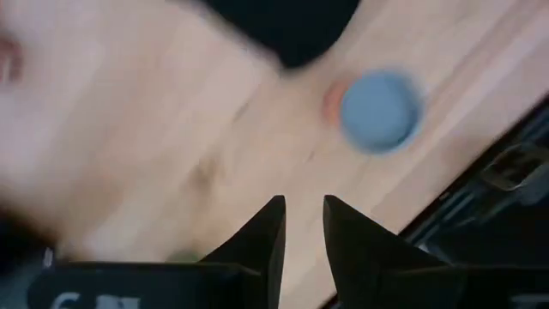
(1) in my own camera frame should I move up or down so I'm pointing straight at the pale-blue-topped can
Solution: Move up in the image.
(2) How far left or right of the fingertips is the pale-blue-topped can? Answer in millimetres.
Solution: 68 millimeters to the right, more or less.
(3) How far away along the pointing direction is the pale-blue-topped can from the gripper fingertips? Answer in millimetres.
Solution: 116 millimeters more.
